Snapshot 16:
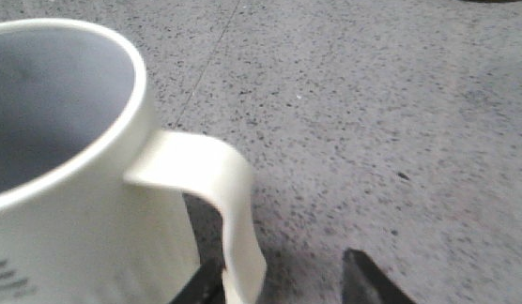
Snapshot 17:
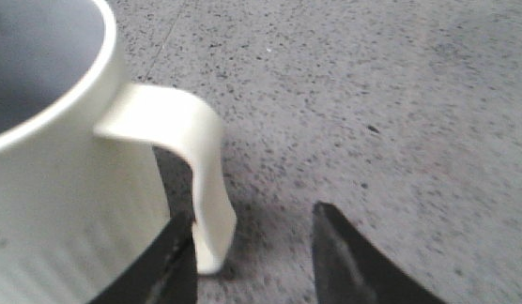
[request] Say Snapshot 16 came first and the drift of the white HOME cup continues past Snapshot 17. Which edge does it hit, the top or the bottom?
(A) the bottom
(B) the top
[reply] B
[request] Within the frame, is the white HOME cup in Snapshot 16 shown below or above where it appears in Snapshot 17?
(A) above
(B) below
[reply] B
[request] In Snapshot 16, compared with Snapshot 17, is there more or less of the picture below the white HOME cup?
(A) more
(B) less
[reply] B
